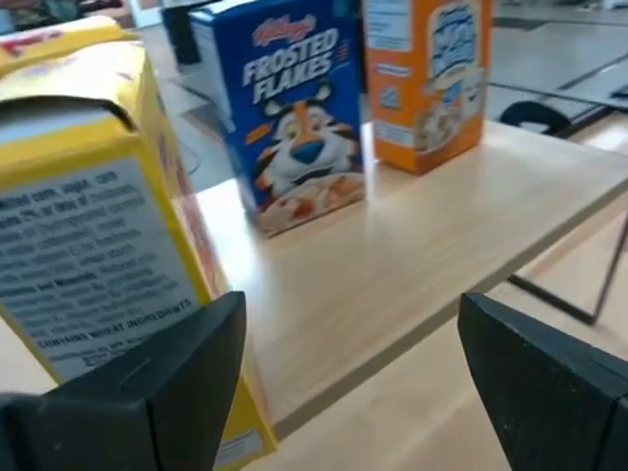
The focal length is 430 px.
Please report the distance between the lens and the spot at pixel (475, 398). 307 mm
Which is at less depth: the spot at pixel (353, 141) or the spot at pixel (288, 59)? The spot at pixel (288, 59)
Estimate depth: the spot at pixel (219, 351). 85 mm
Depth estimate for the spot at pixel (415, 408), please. 307 mm
